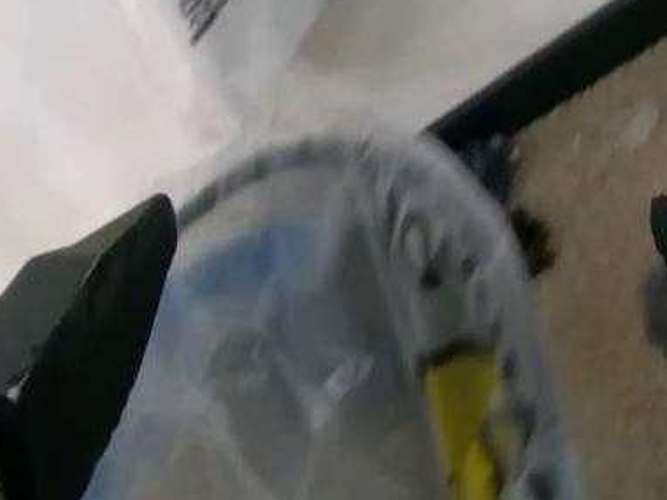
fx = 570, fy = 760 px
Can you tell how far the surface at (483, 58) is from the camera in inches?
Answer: Approx. 19.1 inches
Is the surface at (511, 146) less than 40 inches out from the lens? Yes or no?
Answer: Yes
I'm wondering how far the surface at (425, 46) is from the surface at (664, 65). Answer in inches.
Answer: Approx. 7.8 inches
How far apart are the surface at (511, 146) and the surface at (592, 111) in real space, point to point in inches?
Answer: Approx. 2.8 inches
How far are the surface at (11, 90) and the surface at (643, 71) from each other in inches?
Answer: Approx. 21.3 inches
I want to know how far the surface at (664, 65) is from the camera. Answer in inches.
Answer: Approx. 18.0 inches
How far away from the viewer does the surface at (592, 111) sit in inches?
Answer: Approx. 18.9 inches
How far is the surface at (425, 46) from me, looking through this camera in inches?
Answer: Approx. 18.8 inches
